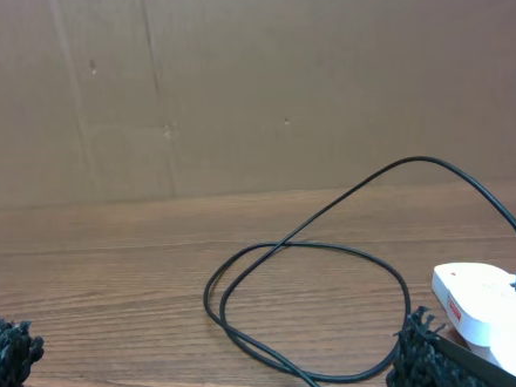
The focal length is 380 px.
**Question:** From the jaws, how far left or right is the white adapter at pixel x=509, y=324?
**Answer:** right: 20.5 centimetres

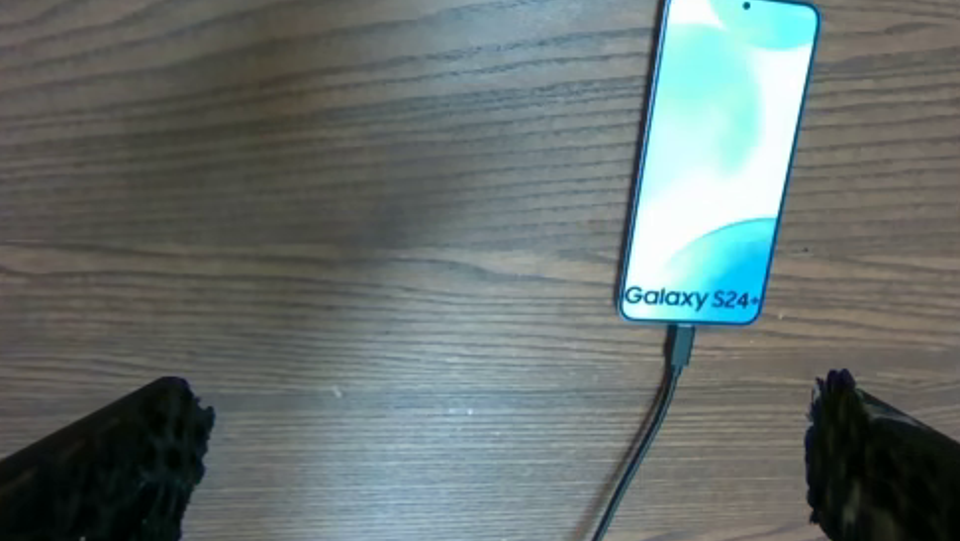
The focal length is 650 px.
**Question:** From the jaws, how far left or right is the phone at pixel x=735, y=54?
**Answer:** right: 10.0 centimetres

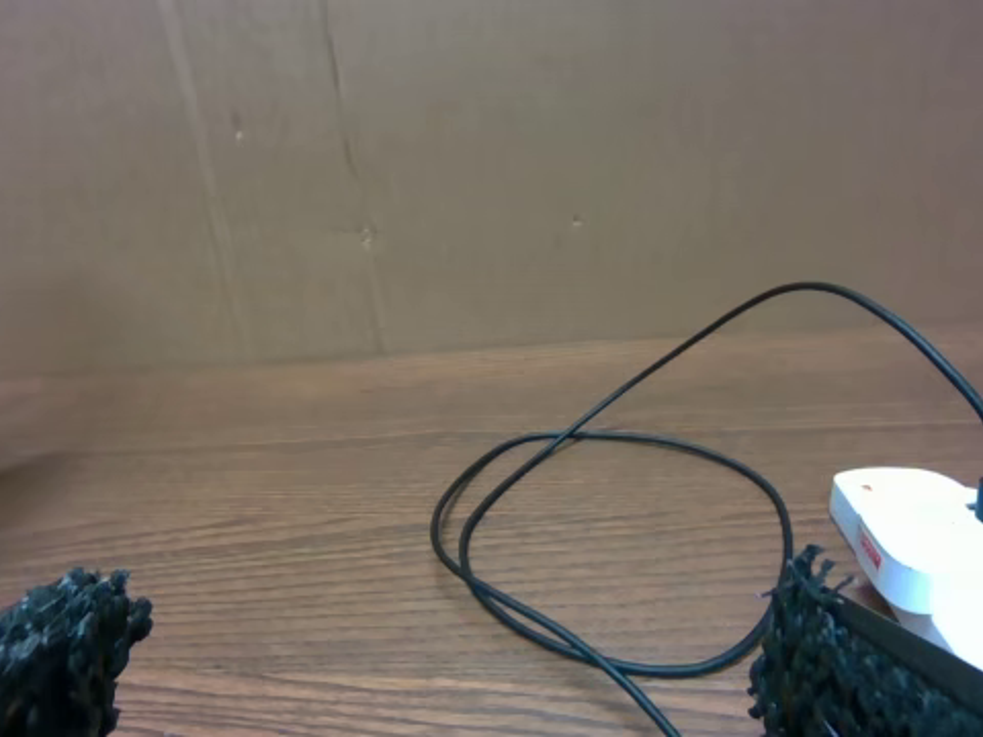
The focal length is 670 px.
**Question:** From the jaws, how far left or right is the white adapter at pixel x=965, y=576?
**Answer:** right: 20.4 centimetres

